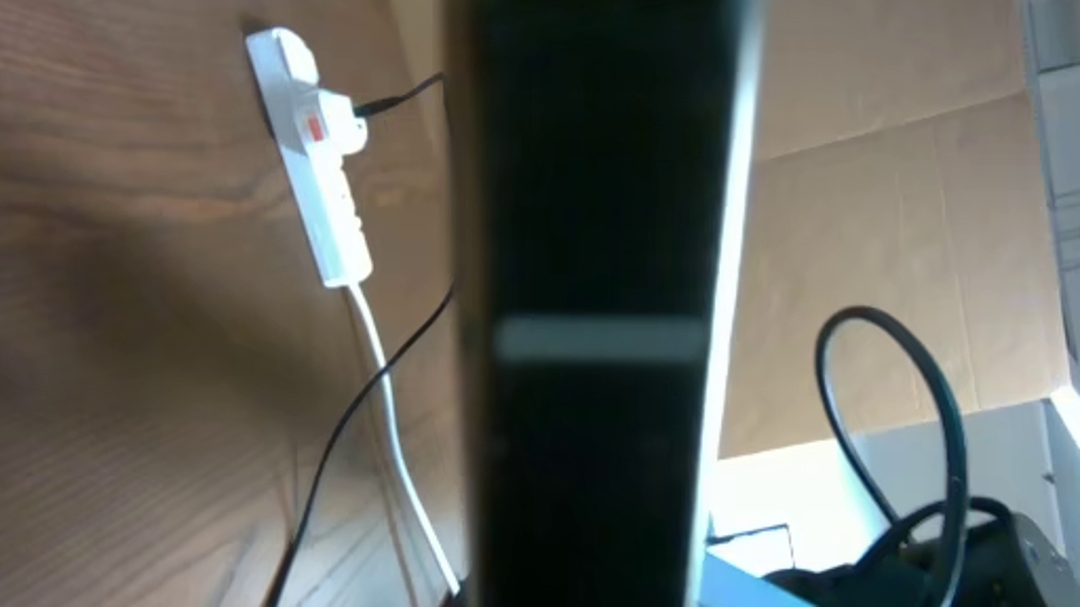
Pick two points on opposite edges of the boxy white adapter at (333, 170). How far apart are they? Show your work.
Real size ≈ 20.7 cm
Opposite edges: (286, 29), (368, 275)
Apparent size = √((368 − 286)² + (275 − 29)²) = 259 px
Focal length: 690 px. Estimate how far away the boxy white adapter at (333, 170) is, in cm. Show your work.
Depth = focal length × real size / apparent size = 690 × 20.7 / 259 = 55.1 cm
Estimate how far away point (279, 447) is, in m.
0.455
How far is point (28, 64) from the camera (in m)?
0.325
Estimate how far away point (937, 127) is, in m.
0.876
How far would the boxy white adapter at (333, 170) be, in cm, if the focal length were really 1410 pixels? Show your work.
Depth = focal length × real size / apparent size = 1410 × 20.7 / 259 = 112.7 cm
